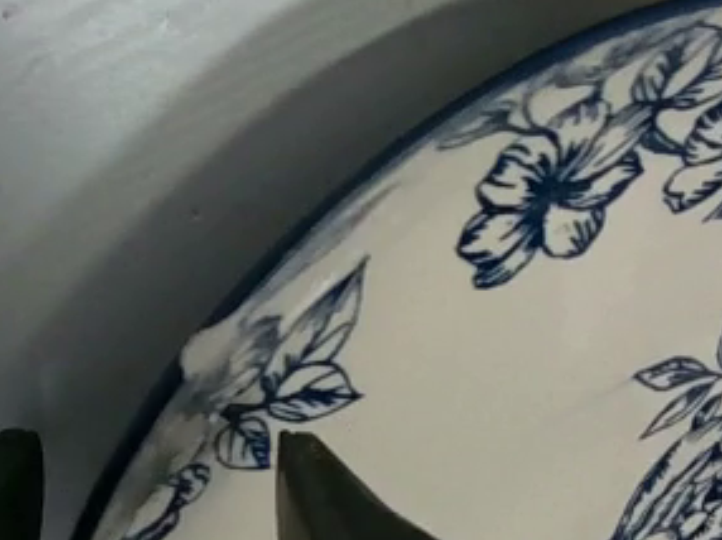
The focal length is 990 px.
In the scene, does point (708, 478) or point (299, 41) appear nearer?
point (299, 41)

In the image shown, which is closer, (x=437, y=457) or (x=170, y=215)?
(x=170, y=215)

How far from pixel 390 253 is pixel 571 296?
0.146ft

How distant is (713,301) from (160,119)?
0.121 m

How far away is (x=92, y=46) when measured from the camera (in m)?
0.117

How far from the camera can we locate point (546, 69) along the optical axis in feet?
0.475

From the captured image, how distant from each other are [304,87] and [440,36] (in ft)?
0.072

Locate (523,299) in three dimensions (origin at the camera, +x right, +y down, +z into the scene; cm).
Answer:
(2.7, 0.5, 17.4)

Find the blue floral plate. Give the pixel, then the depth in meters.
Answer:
(594, 306), 0.185 meters

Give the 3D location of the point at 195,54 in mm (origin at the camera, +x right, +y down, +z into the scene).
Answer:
(-21, -27, 125)

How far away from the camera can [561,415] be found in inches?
7.78

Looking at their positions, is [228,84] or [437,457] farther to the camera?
[437,457]

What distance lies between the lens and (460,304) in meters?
0.166

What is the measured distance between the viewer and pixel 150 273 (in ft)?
0.451

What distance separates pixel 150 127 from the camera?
0.126 m

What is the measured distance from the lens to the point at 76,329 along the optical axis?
0.135m

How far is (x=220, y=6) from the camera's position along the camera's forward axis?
12.4 cm
